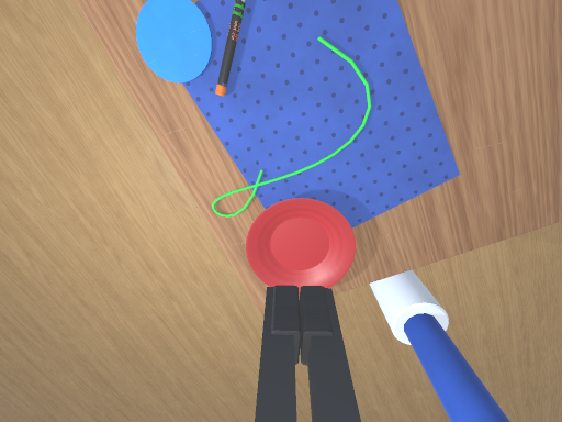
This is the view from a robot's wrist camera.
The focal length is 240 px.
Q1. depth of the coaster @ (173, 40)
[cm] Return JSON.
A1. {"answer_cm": 27.9}

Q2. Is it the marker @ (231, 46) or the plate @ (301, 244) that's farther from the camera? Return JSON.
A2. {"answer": "plate"}

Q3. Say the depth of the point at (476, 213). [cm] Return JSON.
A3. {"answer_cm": 34.3}

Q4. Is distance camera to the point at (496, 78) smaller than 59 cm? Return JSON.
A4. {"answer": true}

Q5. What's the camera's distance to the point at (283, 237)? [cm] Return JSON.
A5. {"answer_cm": 36.3}

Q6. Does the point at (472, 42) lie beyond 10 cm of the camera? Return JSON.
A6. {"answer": true}

